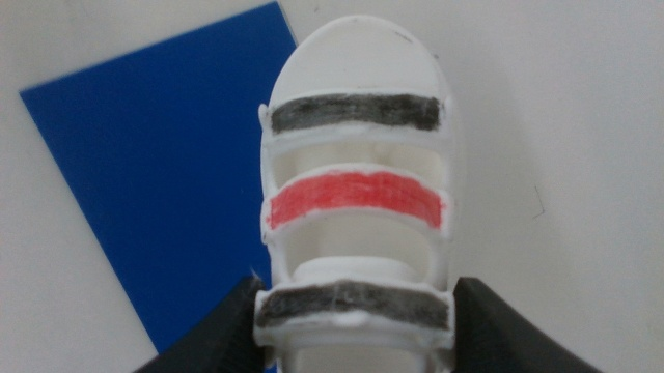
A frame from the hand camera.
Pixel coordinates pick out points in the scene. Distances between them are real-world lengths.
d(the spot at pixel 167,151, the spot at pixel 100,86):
3.3 cm
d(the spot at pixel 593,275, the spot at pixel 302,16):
19.1 cm
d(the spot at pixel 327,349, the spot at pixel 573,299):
18.6 cm
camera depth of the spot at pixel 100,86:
17.0 cm
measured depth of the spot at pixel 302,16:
19.2 cm
